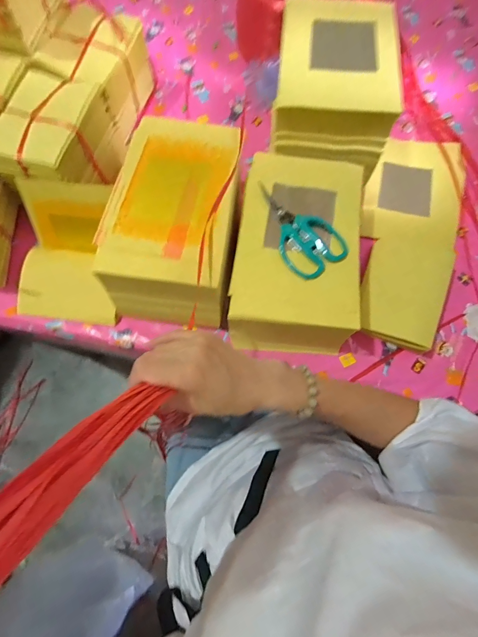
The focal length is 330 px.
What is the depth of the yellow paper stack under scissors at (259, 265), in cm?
48.6
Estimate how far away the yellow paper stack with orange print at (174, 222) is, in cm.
47.9
